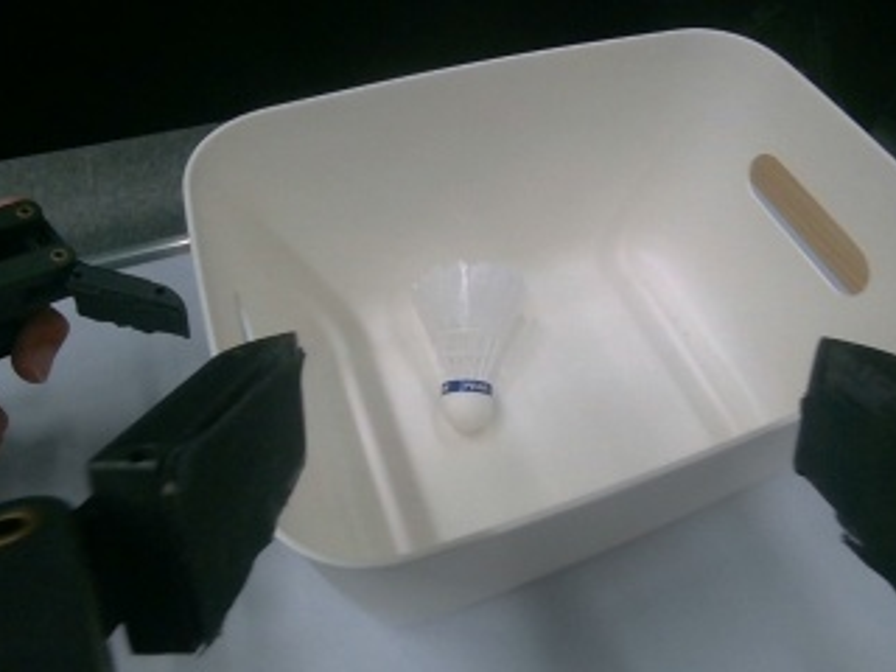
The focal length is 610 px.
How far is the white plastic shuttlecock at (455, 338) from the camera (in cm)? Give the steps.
True span: about 7.1 cm
Edges: (440, 400), (474, 265)
Span in pixels = sqrt((474 - 440)^2 + (400 - 265)^2) = 139 px
Distance = focal length * true span / span in pixels = 610 * 7.1 / 139 = 31.2 cm
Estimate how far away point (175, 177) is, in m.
1.281
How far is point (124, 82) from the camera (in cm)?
112.2
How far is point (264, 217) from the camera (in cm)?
26.4
